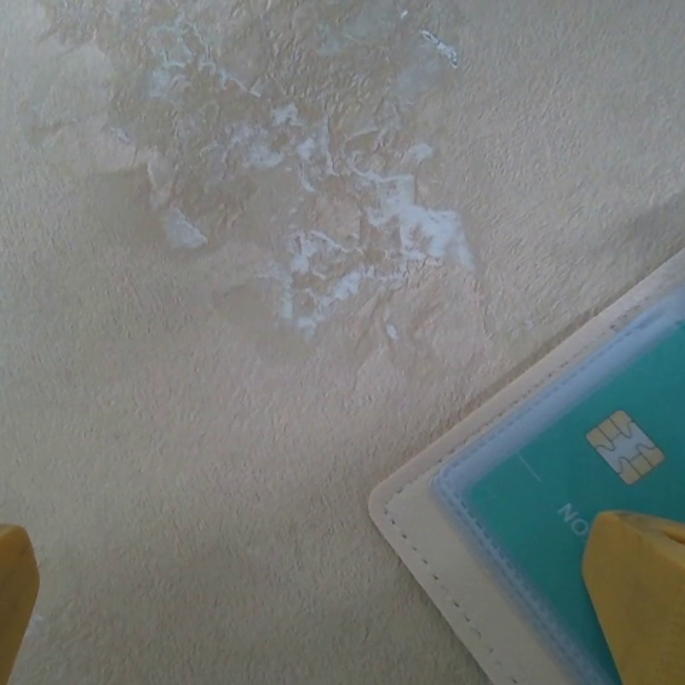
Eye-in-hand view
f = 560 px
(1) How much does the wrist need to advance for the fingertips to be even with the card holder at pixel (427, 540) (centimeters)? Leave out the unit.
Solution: 0.9
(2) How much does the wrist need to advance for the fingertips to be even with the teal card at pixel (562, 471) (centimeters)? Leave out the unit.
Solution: 1.2
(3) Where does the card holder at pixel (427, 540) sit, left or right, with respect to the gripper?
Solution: right
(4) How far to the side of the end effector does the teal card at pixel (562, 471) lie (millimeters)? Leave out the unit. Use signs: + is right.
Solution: +47
